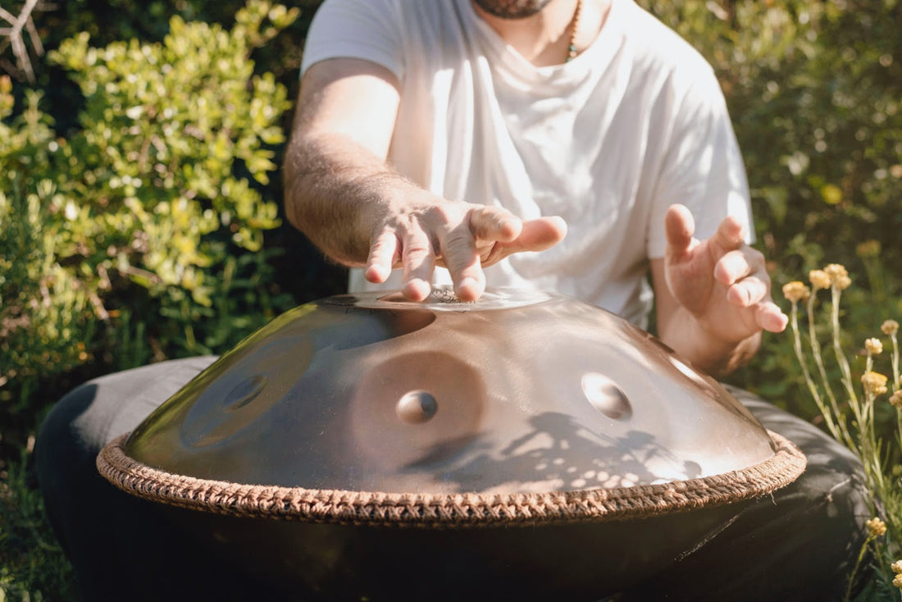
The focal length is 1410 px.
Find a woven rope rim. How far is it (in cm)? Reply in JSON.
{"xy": [448, 502], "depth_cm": 106.0}
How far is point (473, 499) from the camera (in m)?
1.06
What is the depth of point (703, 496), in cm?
111.1
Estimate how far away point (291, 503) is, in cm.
107.6
